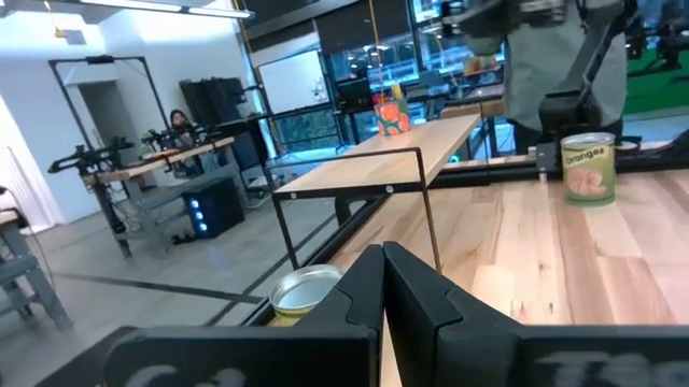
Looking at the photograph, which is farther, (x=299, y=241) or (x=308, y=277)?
(x=299, y=241)

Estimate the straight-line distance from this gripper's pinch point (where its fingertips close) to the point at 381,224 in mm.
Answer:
543

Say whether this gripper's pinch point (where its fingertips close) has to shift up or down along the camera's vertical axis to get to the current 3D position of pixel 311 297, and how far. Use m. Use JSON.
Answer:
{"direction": "down", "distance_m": 0.068}

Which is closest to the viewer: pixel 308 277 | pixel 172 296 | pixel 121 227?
pixel 308 277

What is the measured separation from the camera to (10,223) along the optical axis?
2.296 m

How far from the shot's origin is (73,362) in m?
1.934

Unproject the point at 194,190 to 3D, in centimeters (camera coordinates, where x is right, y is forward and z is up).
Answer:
(-139.7, 316.0, 5.5)

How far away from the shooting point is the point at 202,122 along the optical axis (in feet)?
12.879

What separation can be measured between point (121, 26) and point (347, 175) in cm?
483.5

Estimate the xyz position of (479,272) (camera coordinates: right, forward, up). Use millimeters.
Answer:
(164, 433, -94)

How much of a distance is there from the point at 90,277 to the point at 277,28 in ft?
11.289

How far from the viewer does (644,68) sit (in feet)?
5.815

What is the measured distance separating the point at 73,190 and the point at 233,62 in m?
2.570

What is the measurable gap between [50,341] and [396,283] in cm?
301.4

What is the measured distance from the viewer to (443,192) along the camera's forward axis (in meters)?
0.732

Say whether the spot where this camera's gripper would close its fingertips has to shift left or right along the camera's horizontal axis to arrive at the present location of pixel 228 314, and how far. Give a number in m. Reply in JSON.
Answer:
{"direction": "left", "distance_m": 0.709}

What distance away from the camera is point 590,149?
1.658 feet

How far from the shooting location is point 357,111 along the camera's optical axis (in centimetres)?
382.4

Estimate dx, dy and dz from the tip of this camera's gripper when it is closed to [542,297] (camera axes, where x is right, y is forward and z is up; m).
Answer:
(0.195, 0.256, -0.087)

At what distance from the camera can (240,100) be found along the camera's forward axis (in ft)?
14.230

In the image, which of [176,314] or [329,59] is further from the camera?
[329,59]

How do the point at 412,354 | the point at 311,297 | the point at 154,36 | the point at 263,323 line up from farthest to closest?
1. the point at 154,36
2. the point at 263,323
3. the point at 311,297
4. the point at 412,354

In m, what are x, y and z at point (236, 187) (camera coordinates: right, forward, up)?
(-1.123, 3.505, 0.093)

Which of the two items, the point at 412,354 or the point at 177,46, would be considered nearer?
the point at 412,354

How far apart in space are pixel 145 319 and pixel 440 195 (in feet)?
7.311

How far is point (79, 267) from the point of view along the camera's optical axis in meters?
3.439

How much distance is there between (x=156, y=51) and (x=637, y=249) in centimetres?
493.7
